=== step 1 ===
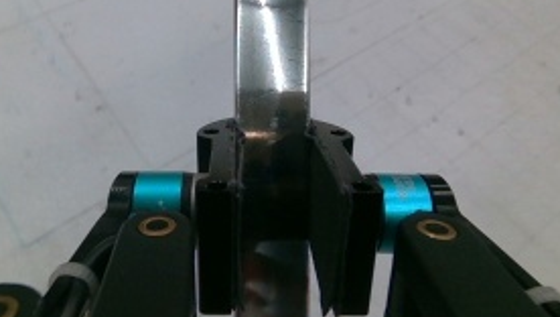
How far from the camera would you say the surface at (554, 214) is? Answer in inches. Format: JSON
{"estimate_in": 8.9}
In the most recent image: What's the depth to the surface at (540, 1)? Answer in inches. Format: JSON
{"estimate_in": 12.0}
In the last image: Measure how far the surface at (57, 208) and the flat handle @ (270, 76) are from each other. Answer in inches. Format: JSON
{"estimate_in": 5.8}
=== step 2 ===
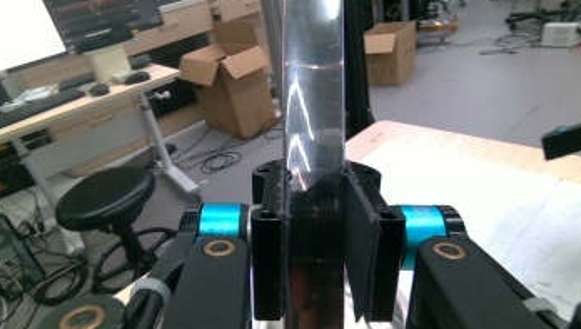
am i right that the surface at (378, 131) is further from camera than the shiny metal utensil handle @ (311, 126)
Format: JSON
{"estimate": true}
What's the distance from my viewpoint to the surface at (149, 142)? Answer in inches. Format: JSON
{"estimate_in": 82.3}
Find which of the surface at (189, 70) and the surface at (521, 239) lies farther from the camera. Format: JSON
{"estimate": "surface at (189, 70)"}
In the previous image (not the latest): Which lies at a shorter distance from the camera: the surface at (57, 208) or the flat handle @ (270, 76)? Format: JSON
{"estimate": "flat handle @ (270, 76)"}
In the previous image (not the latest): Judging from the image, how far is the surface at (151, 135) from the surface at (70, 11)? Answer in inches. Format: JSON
{"estimate_in": 4.0}
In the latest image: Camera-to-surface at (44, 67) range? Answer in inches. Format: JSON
{"estimate_in": 79.4}
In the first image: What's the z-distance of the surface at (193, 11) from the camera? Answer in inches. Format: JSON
{"estimate_in": 10.2}
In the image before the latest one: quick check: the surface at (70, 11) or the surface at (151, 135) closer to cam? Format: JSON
{"estimate": "surface at (151, 135)"}
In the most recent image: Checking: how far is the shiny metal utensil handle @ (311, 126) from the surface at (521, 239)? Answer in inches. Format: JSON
{"estimate_in": 16.0}
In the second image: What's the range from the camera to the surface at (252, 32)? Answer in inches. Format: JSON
{"estimate_in": 85.5}
